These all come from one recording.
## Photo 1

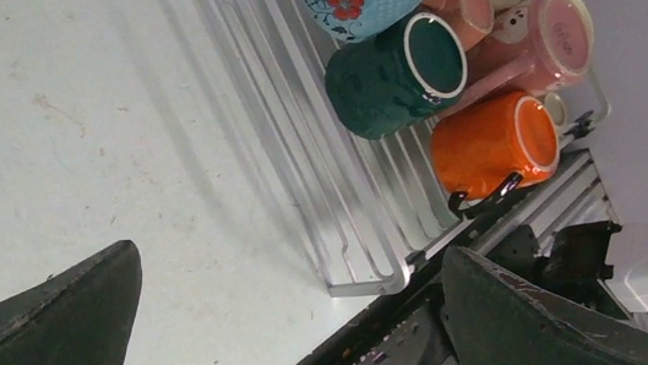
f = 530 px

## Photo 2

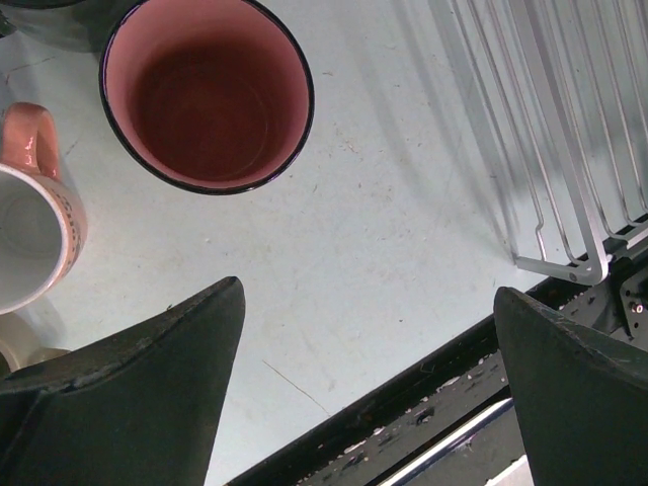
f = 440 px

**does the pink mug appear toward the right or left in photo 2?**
left

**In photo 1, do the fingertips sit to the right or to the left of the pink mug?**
left

